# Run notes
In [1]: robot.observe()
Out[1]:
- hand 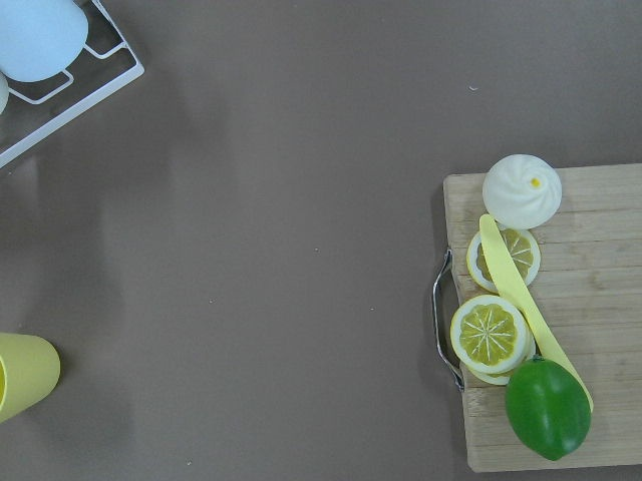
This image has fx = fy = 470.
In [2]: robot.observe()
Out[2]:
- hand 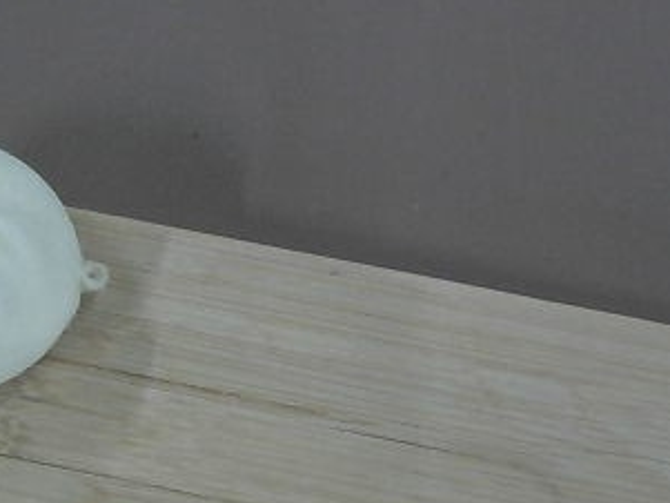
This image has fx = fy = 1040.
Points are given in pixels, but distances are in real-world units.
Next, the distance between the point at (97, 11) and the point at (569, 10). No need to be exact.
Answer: I'd say 13 cm.
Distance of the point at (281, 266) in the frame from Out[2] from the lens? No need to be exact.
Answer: Looks like 26 cm.
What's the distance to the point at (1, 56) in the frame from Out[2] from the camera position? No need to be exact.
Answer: 29 cm, roughly.
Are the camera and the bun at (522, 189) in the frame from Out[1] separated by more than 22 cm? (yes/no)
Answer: Yes.
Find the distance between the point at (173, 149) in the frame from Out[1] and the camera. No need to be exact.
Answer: Close to 42 cm.
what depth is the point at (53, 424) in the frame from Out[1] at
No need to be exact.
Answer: About 39 cm from the camera.
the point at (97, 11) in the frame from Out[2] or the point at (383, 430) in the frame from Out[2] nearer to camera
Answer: The point at (383, 430) in the frame from Out[2], it seems.
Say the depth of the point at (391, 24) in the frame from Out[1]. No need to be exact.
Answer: I'd estimate 43 cm.
